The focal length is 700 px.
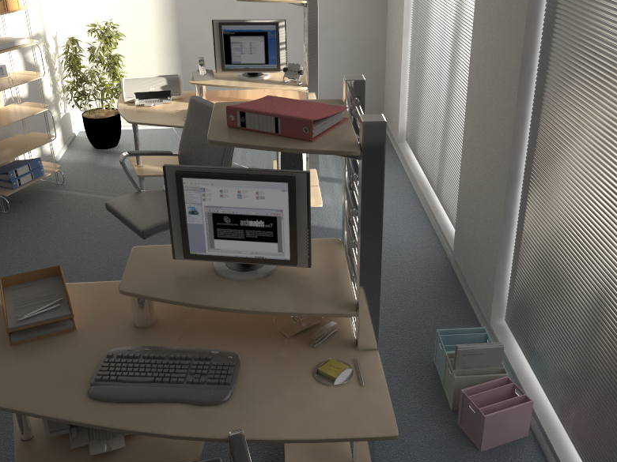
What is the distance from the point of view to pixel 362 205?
219 centimetres

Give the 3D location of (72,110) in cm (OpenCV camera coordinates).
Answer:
(-224, -115, 668)

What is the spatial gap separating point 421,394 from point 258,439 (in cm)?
144

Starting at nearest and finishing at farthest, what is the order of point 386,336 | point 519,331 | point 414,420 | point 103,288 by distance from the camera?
point 103,288
point 414,420
point 519,331
point 386,336

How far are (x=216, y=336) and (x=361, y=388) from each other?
58 cm

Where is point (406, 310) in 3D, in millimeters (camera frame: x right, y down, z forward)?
(552, 451, 3967)

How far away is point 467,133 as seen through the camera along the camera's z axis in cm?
402

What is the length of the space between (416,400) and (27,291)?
1.78 m

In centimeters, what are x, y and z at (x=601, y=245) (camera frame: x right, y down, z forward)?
(108, 5, 256)

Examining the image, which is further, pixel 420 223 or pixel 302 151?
pixel 420 223

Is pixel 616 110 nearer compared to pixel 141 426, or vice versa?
pixel 141 426

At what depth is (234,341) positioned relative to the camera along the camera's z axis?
251 centimetres

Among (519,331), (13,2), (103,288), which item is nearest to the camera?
(103,288)

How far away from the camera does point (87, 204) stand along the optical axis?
530 centimetres

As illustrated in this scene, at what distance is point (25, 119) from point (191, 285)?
3841 mm

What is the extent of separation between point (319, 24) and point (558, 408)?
14.8 feet

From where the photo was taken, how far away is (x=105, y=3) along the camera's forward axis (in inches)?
248

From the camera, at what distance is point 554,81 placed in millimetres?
2919

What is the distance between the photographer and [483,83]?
366cm

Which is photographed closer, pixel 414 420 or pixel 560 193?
pixel 560 193

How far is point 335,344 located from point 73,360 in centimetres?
90

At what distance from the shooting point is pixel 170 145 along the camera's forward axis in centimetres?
640

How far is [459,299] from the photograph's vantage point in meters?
4.06
